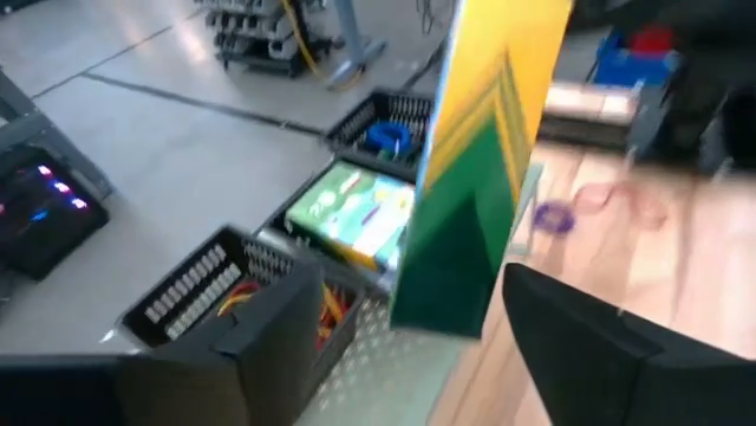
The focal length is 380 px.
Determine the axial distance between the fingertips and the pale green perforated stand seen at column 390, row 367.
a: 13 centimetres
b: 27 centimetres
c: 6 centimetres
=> a
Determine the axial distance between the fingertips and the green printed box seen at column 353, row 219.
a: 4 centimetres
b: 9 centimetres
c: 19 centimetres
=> c
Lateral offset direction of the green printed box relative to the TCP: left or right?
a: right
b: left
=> b
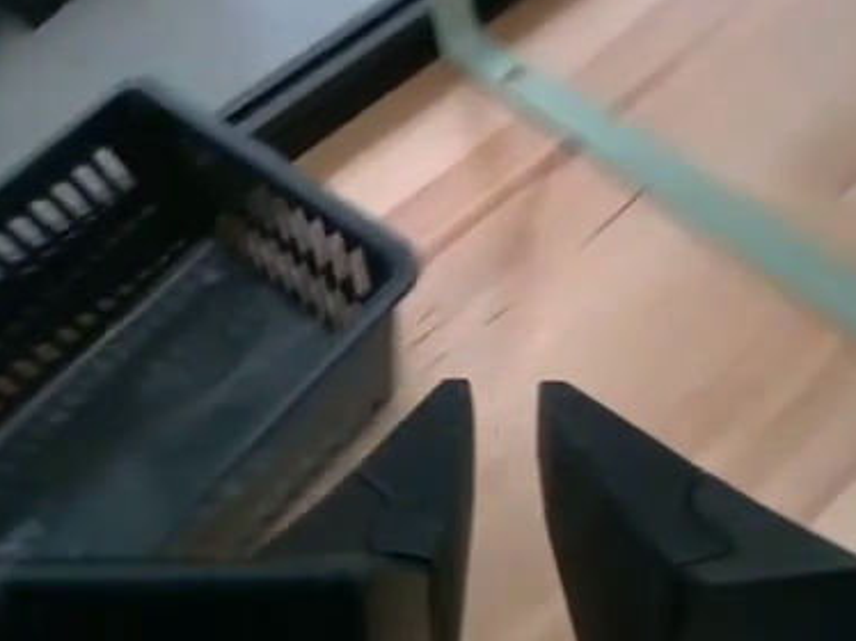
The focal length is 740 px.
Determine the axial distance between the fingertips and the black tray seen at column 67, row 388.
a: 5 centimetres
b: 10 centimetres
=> b
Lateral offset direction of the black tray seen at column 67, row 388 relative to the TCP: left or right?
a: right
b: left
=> b
